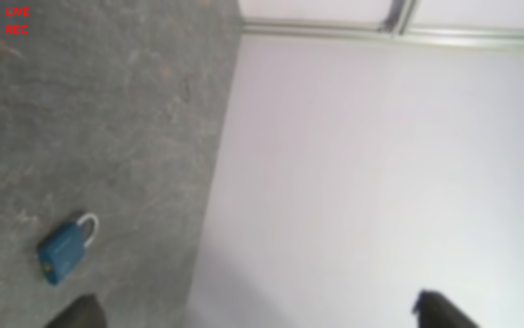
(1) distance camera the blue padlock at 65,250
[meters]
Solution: 0.287 m
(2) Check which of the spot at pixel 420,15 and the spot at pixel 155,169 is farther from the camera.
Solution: the spot at pixel 420,15
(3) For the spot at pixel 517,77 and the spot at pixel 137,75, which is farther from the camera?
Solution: the spot at pixel 517,77
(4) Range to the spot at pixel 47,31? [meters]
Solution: 0.246 m
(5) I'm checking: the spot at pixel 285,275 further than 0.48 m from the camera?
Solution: yep
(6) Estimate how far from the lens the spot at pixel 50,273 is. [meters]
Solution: 0.282 m
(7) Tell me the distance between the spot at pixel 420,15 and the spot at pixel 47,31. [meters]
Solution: 0.769 m
